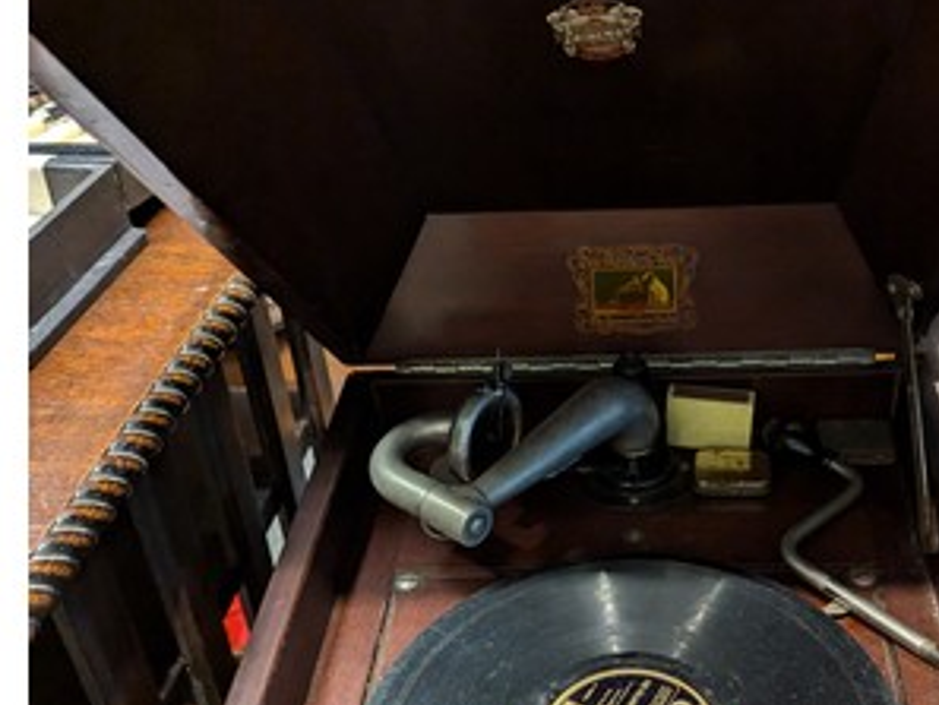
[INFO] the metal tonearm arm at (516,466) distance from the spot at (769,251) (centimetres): 19.3
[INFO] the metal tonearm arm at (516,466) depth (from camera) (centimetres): 84.6
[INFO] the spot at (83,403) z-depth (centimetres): 87.7
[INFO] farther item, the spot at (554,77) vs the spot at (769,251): spot at (769,251)
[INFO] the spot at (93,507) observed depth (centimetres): 80.7
